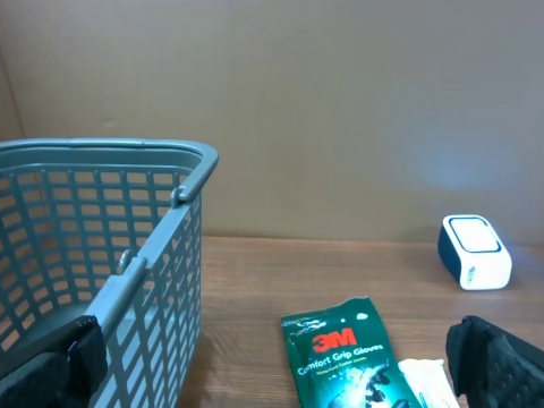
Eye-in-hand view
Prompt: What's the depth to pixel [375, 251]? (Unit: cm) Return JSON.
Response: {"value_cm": 73.8}

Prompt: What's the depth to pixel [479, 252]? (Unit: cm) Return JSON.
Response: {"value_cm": 61.2}

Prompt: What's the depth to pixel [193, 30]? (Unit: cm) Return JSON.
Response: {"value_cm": 63.2}

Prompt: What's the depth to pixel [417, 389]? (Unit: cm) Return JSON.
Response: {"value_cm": 41.9}

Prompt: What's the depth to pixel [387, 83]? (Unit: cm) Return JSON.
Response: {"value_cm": 63.7}

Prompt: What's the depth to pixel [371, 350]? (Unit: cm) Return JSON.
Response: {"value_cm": 45.6}

